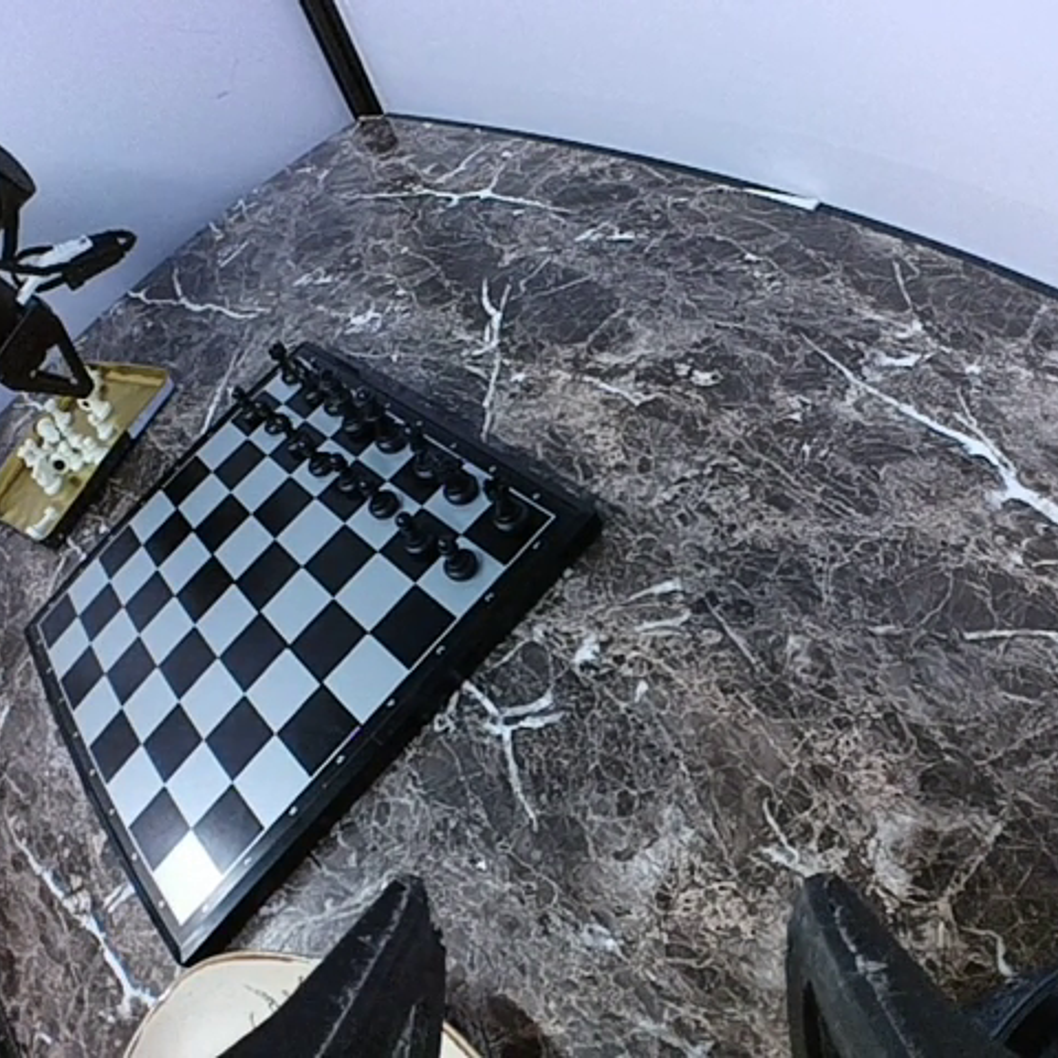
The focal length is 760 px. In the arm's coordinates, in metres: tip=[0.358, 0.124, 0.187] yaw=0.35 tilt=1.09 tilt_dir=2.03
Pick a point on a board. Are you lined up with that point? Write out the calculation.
Board: pixel (305, 640)
Spot straight below the gripper: (719, 970)
Offset right in the image: about -0.184 m
Offset up in the image: about 0.144 m
Image right, in the arm's axes = (cos(yaw), sin(yaw)) = (cos(0.35), sin(0.35)) = (0.939, 0.343)
Image up, in the arm's axes = (-sin(yaw), cos(yaw)) = (-0.343, 0.939)
Move = offset right * image right + offset up * image up = -0.184 * (0.939, 0.343) + 0.144 * (-0.343, 0.939) = (-0.222, 0.072) m
Goal = tip + move = (0.358, 0.124) + (-0.222, 0.072) = (0.136, 0.196) m
Length of the move = sqrt((-0.222)^2 + 0.072^2) = 0.233 m
Lined up (within 0.02 m)? 0.233 >= 0.02, so no
